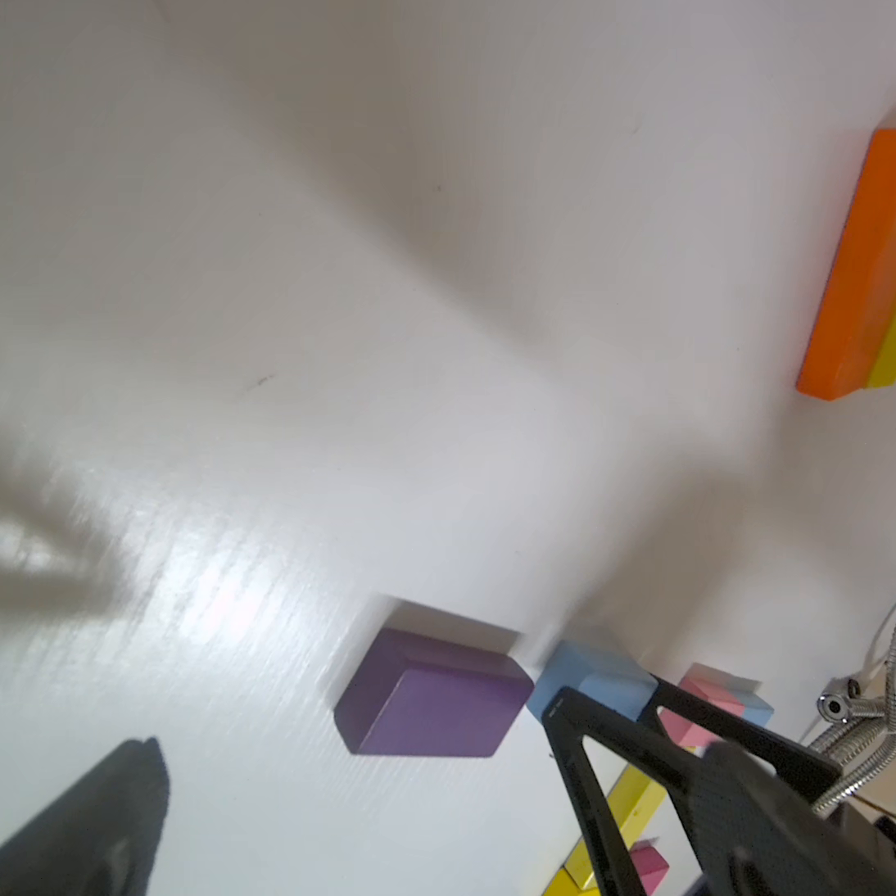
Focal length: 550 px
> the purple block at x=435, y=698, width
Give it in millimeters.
I'd say 31 mm.
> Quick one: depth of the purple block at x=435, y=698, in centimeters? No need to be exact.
I'd say 15 cm.
